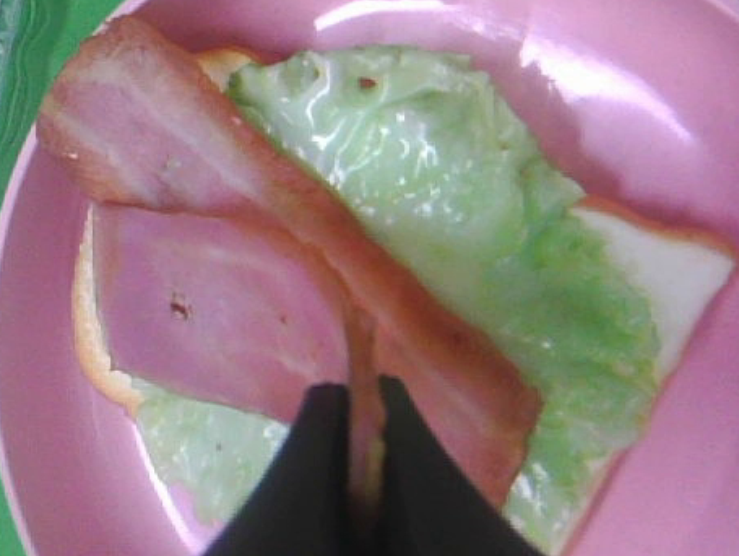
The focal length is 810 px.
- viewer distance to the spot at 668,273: 5.9 inches
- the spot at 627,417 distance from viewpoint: 6.1 inches
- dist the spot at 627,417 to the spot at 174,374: 3.7 inches
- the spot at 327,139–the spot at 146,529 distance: 4.7 inches
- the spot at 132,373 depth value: 7.4 inches
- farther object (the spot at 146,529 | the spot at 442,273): The spot at 146,529
